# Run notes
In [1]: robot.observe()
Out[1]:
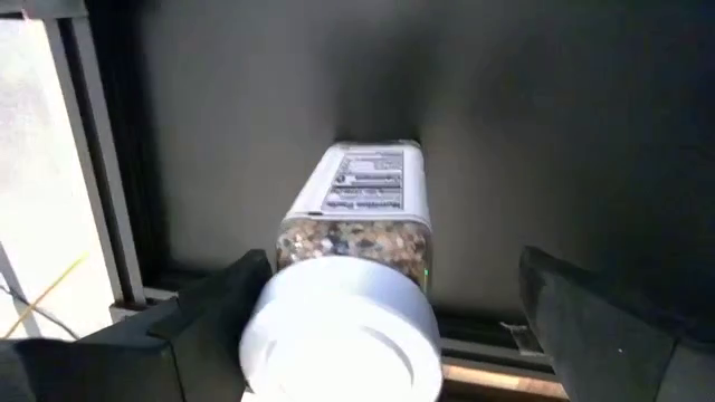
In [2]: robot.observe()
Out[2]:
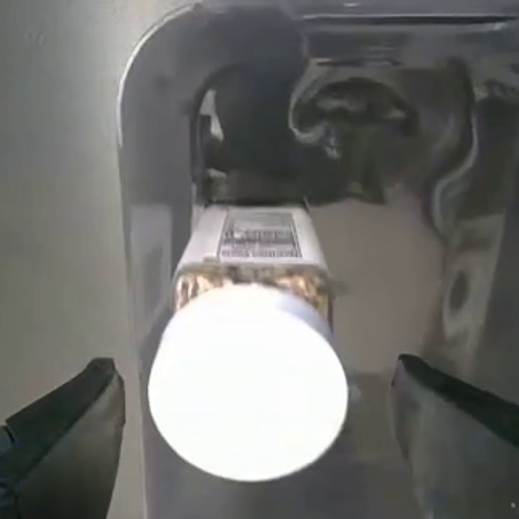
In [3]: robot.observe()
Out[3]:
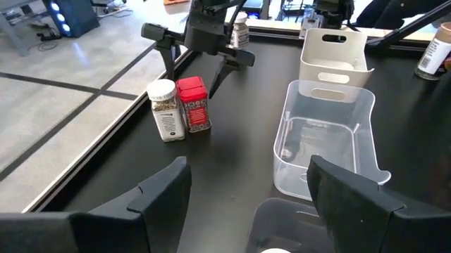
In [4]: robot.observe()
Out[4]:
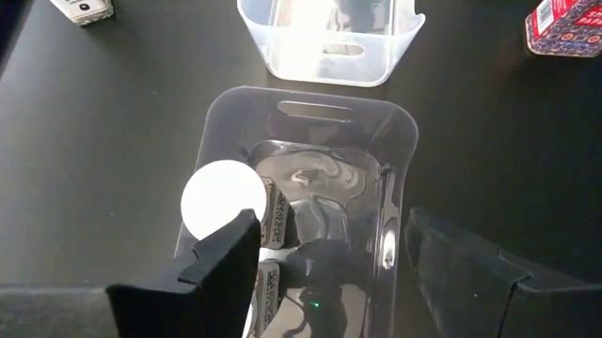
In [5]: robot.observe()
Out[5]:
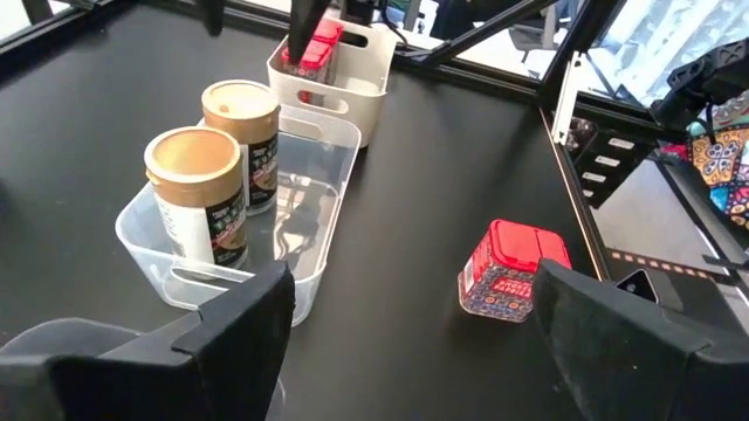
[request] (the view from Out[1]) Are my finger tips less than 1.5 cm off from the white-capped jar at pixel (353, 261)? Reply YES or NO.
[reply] NO.
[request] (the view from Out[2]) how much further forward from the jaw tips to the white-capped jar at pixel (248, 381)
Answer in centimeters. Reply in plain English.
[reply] I'd say 0.7 cm.
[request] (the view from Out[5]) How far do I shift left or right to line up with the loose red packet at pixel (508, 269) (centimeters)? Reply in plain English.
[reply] My estimate is 9.3 cm to the right.
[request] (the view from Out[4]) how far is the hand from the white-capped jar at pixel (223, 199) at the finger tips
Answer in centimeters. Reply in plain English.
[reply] 7.4 cm.
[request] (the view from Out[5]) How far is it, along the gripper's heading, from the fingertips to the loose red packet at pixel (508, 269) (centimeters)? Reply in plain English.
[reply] Roughly 17.1 cm ahead of the tips.
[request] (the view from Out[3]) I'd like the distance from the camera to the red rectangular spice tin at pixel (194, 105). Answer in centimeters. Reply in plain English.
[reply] I'd estimate 41.1 cm.
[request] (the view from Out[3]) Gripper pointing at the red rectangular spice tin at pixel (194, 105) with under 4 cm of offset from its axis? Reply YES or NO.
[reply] NO.
